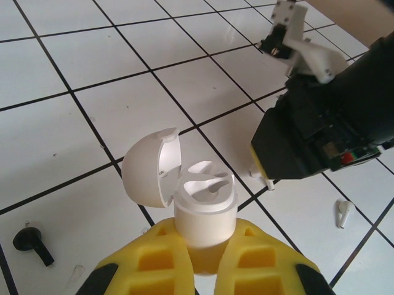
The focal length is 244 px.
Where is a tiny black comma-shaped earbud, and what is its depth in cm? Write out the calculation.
Pixel: (29, 241)
Endpoints: (17, 233), (49, 251)
Apparent size = √((49 − 17)² + (251 − 233)²) = 37 px
Actual size ≈ 2.5 cm
Depth = focal length × actual size ÷ apparent size = 244 × 2.5 ÷ 37 = 16.5 cm
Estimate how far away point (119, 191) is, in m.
0.21
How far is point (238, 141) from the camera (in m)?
0.28
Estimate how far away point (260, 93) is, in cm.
34.2
